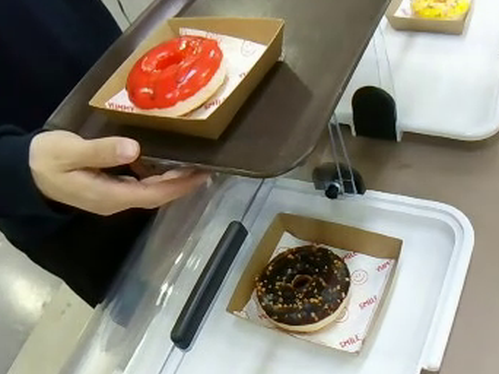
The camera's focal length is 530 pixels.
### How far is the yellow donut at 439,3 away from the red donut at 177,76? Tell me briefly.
approx 52.0 cm

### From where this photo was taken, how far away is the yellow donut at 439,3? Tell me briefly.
Maybe 71.9 cm.

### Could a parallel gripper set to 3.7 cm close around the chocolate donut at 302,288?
No.

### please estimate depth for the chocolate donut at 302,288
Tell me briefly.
It's about 51.0 cm away.

